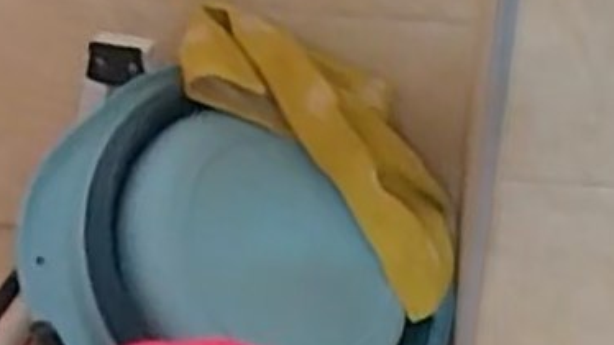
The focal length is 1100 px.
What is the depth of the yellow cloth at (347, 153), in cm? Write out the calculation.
Edge pixels: (197, 9), (455, 269)
Physical size ≈ 33.1 cm
Size in the image = √((455 - 197)² + (269 - 9)²) = 366 px
Distance = focal length × physical size / size in the image = 1100 × 33.1 / 366 = 99.5 cm
